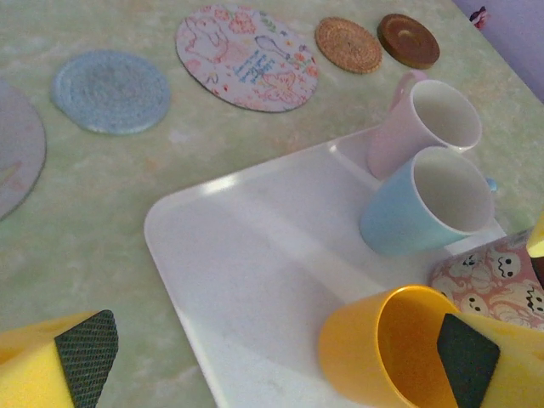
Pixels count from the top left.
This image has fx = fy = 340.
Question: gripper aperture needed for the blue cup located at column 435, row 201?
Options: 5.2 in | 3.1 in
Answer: 3.1 in

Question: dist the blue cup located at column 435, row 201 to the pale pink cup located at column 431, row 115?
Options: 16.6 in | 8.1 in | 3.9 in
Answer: 3.9 in

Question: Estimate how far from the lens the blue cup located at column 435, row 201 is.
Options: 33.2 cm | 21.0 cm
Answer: 33.2 cm

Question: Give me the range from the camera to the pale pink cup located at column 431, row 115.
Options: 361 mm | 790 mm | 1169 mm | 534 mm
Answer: 361 mm

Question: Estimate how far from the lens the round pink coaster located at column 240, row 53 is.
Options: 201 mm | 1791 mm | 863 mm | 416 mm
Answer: 416 mm

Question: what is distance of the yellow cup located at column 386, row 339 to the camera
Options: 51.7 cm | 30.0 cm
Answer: 30.0 cm

